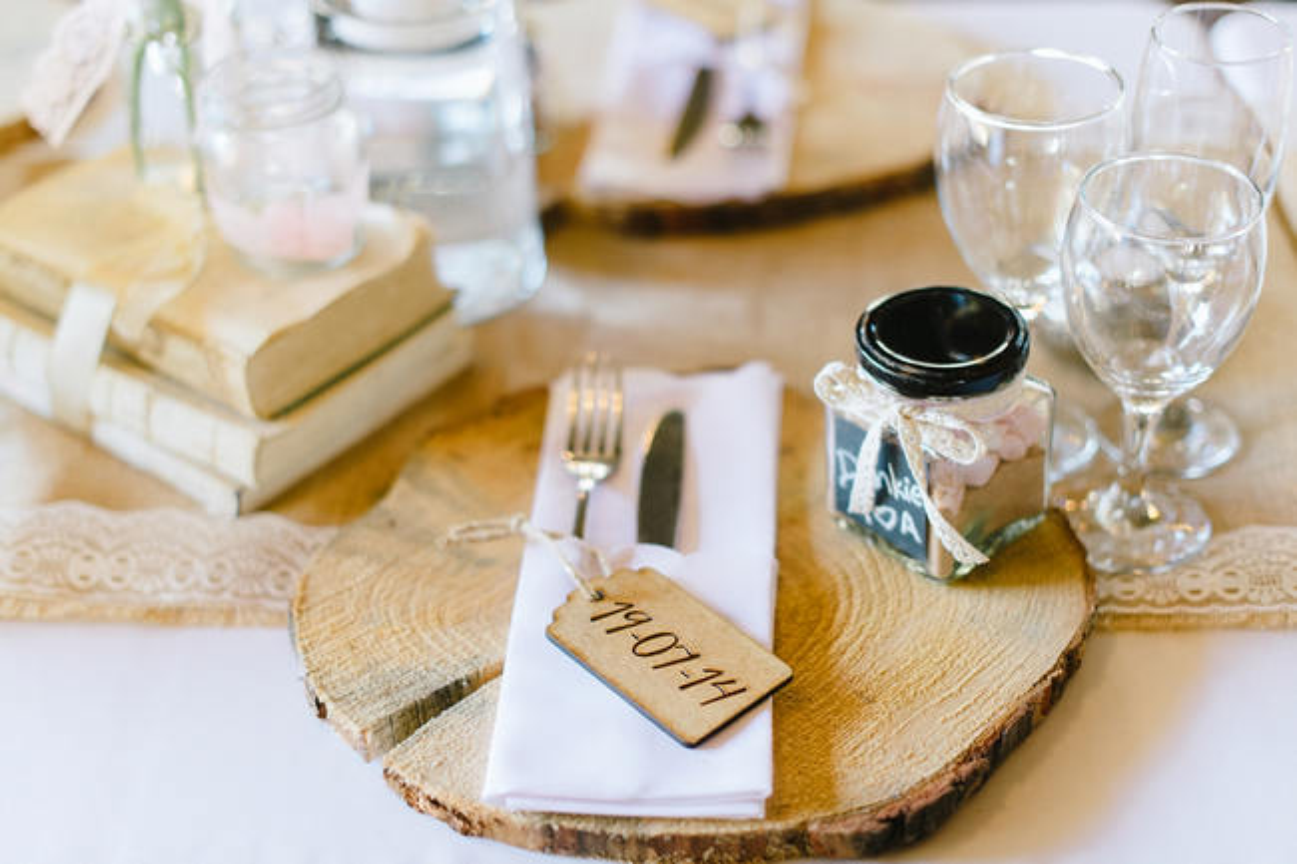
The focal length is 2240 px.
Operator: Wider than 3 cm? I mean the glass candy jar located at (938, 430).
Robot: yes
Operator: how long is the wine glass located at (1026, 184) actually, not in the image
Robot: around 17.9 cm
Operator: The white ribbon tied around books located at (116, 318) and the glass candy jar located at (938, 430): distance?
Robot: around 36.4 cm
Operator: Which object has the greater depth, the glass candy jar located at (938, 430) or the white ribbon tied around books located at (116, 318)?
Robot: the white ribbon tied around books
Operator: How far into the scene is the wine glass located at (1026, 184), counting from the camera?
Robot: around 93.6 cm
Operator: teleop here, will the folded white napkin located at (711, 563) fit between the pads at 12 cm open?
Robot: yes
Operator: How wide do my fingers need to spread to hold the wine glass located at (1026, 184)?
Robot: around 7.8 cm
